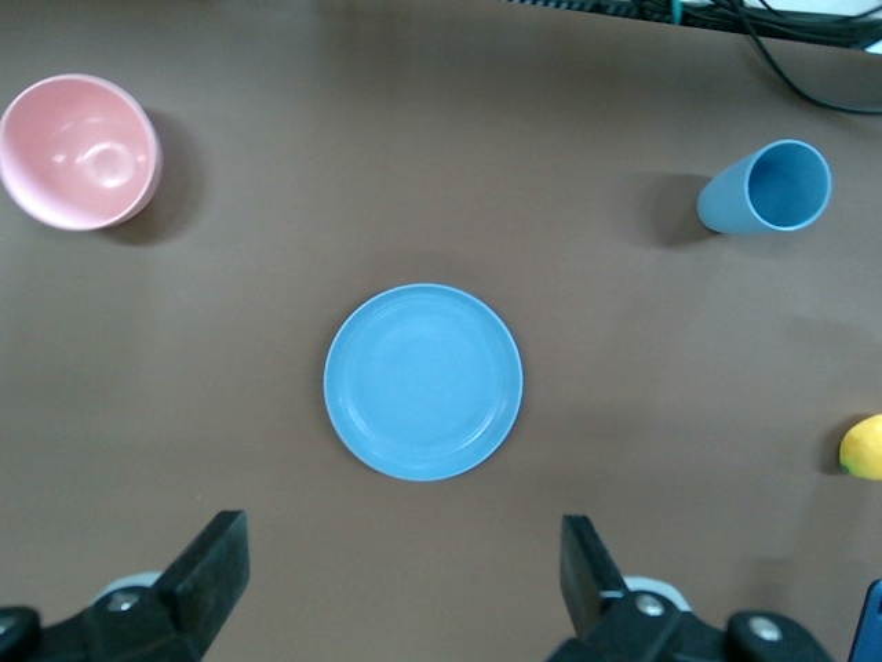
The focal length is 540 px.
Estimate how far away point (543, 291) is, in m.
0.56
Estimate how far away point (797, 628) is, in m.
0.10
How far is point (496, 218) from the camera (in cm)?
55.1
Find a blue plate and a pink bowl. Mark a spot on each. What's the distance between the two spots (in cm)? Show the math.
Blue plate: pixel (423, 373), depth ~ 55.0 cm
Pink bowl: pixel (80, 157), depth ~ 51.4 cm
Offset in the image plane ~ 39.4 cm
Depth offset = 55.0 - 51.4 = 3.6 cm
Total distance = sqrt(offset in the image plane**2 + depth offset**2) = sqrt(39.4**2 + 3.6**2) = 39.6 cm
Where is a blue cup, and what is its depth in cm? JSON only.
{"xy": [776, 189], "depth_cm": 51.2}
